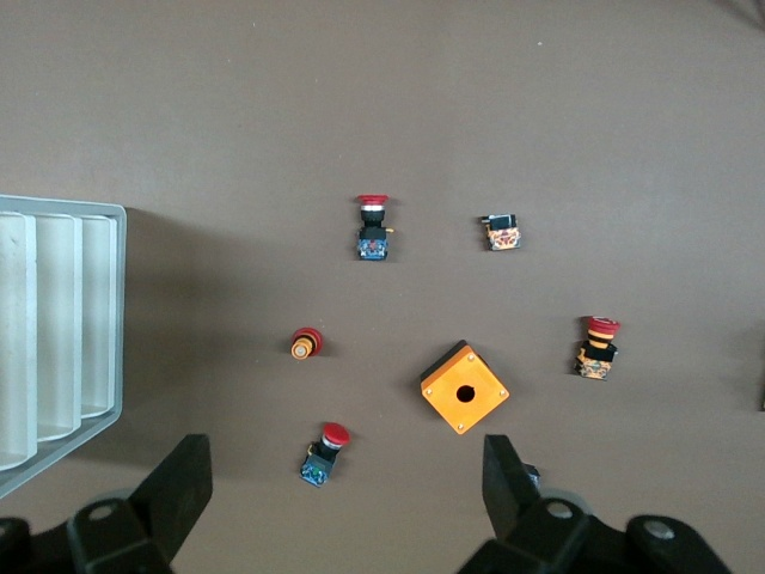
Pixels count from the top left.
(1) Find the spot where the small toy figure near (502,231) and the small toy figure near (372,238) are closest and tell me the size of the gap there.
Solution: 4 inches
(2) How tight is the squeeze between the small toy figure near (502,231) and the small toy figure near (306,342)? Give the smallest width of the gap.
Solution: 9 inches
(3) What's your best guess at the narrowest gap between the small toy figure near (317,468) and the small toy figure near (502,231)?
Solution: 12 inches
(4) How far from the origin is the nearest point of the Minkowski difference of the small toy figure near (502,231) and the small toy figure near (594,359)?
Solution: 5 inches
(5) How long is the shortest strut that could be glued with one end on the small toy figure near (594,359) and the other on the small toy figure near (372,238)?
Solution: 10 inches
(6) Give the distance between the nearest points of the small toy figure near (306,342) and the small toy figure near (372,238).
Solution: 4 inches
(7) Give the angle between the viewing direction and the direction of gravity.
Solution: 8°
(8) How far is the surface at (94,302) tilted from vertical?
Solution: 11°
